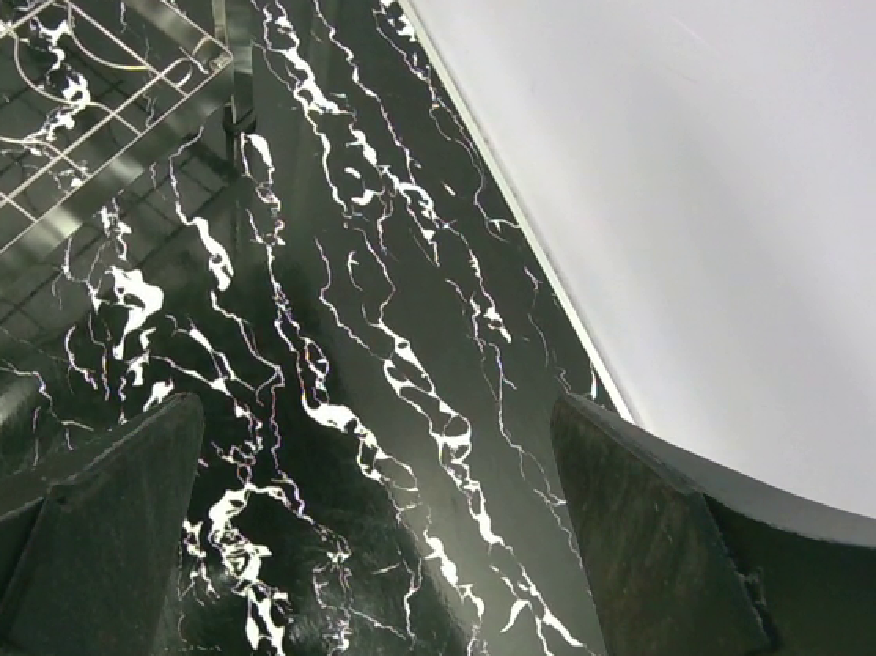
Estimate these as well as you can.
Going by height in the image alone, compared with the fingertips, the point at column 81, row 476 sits lower.
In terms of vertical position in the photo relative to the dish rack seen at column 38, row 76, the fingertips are further down.
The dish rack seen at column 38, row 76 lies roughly 38.9 centimetres from the fingertips.
